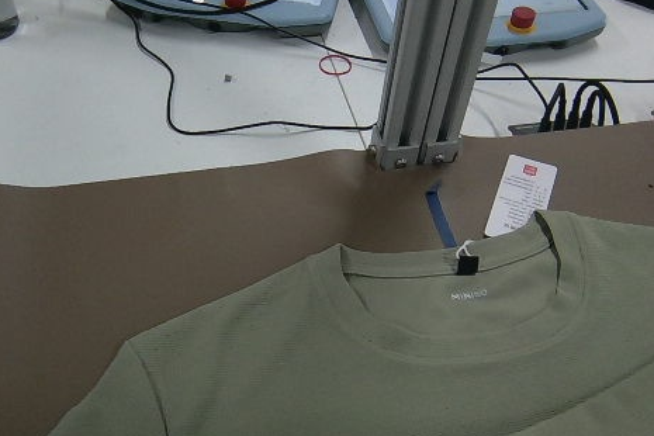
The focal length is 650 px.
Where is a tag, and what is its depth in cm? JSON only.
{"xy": [526, 183], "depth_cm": 53.5}
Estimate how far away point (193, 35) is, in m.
0.851
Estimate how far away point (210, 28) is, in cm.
85.8
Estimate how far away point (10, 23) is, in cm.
84.2
